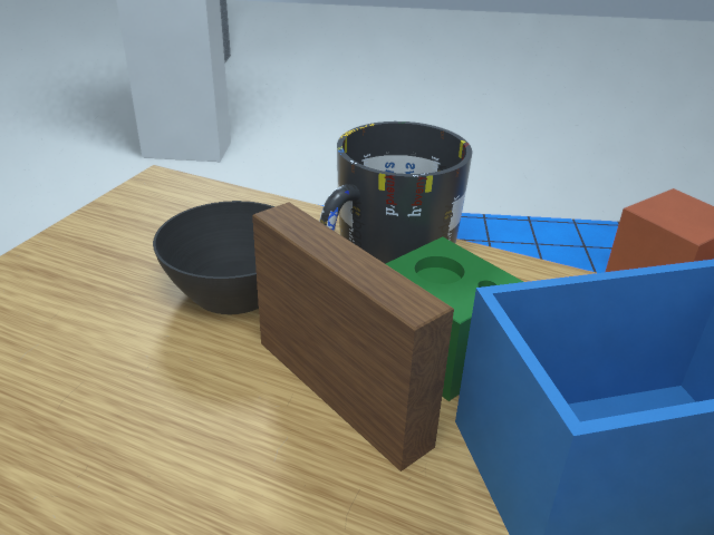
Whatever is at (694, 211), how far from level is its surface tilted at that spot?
0°
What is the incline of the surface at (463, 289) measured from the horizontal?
0°
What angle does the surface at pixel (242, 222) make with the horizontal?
68°
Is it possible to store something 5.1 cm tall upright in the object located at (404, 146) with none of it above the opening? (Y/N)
Y
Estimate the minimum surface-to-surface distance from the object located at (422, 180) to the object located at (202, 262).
1.2 cm
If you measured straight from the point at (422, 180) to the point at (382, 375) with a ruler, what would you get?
12.9 cm
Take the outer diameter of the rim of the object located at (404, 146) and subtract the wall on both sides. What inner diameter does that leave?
7.7 cm
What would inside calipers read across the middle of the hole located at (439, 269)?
2.8 cm
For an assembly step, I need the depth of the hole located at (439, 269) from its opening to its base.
0.8 cm
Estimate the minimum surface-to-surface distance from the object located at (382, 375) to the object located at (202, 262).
1.1 cm
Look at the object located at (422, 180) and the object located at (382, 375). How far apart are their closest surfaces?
2.5 cm
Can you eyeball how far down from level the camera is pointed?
34°
